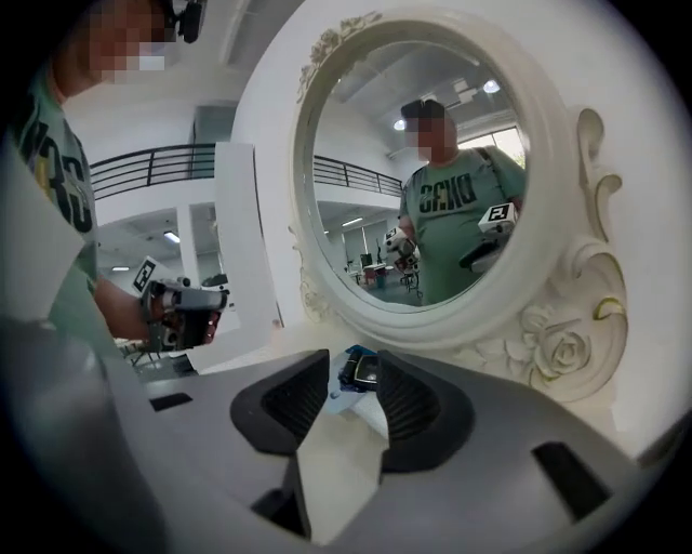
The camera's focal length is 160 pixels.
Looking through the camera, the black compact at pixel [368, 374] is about 24 cm away.
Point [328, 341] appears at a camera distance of 40 cm.
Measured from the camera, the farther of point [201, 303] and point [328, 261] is point [328, 261].
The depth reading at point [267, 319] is 94 cm.
